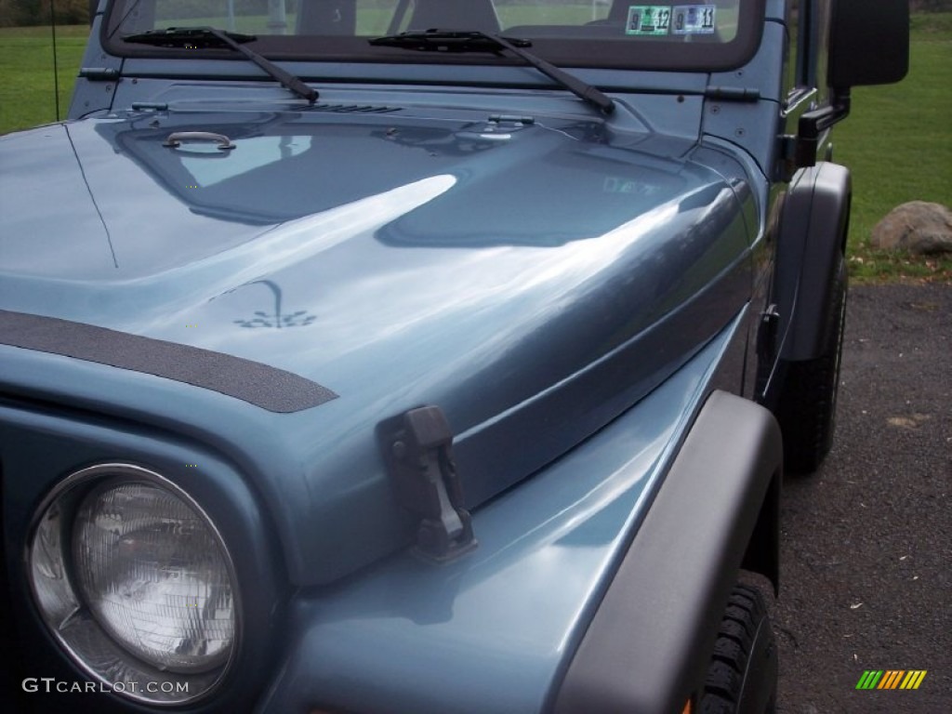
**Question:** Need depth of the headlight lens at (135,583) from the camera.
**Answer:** 59.7 in

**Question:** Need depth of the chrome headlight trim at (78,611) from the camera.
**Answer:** 60.5 in

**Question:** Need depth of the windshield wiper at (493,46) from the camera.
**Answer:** 92.6 in

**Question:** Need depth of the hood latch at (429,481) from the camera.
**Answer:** 60.1 in

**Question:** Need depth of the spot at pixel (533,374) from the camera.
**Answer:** 66.8 in

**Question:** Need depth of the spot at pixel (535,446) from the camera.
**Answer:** 66.6 in

